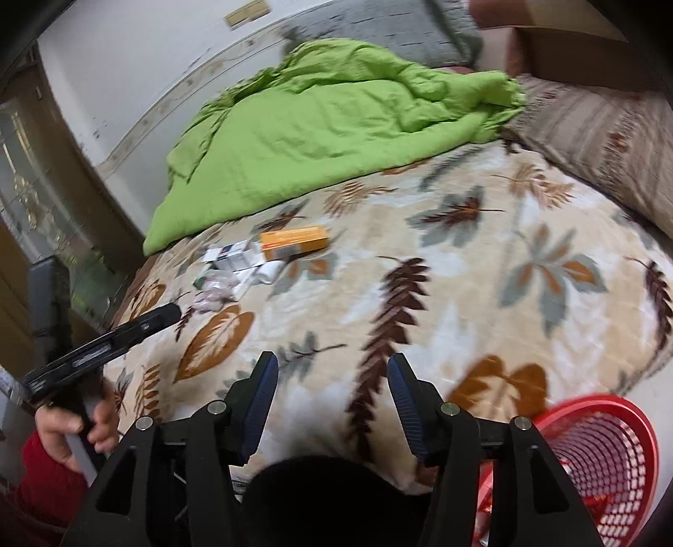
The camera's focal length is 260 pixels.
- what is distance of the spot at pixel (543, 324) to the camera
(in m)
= 0.183
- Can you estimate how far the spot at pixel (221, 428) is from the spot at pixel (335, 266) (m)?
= 0.308
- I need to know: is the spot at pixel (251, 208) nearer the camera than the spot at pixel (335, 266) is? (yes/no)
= No
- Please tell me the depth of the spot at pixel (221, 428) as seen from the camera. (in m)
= 0.066
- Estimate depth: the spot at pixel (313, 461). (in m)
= 0.197
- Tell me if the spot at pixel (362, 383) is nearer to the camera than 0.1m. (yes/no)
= No
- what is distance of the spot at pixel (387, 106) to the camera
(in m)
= 0.552
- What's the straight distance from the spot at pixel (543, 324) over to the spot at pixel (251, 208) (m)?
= 0.669
